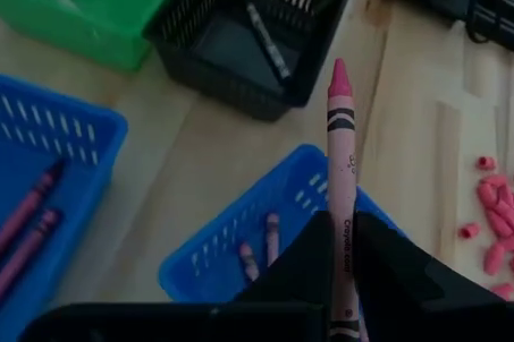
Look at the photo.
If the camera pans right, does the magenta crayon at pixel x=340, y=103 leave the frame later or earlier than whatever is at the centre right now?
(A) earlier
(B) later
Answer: B
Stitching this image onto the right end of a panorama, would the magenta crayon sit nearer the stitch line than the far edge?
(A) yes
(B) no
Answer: B
